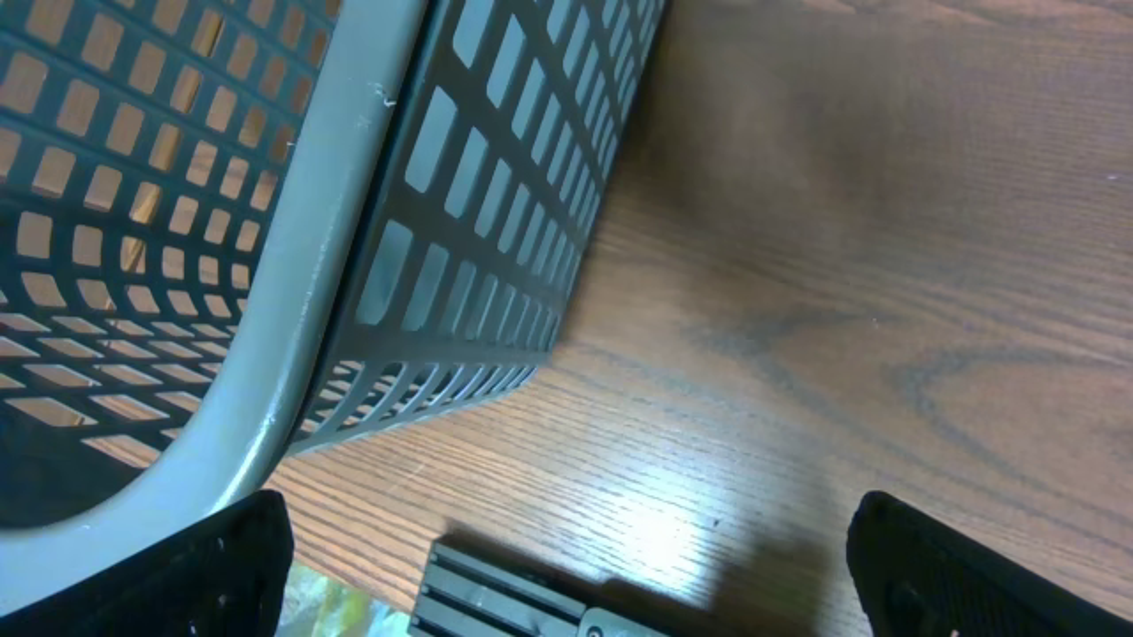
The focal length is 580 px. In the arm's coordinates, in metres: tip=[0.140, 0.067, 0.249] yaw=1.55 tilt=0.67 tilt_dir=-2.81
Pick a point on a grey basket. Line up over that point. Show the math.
Grey basket: pixel (411, 246)
Going straight down, the gripper lands at: (680, 449)
Offset right in the image ≈ -0.046 m
Offset up in the image ≈ 0.058 m
Image right, in the arm's axes = (cos(yaw), sin(yaw)) = (cos(1.55), sin(1.55)) = (0.021, 1.000)
Image up, in the arm's axes = (-sin(yaw), cos(yaw)) = (-1.000, 0.021)
Move = offset right * image right + offset up * image up = -0.046 * (0.021, 1.000) + 0.058 * (-1.000, 0.021) = (-0.059, -0.045) m
Goal = tip + move = (0.140, 0.067) + (-0.059, -0.045) = (0.081, 0.022) m
Length of the move = sqrt((-0.059)^2 + (-0.045)^2) = 0.074 m
Lined up before the move (within 0.02 m)? 0.074 >= 0.02, so no
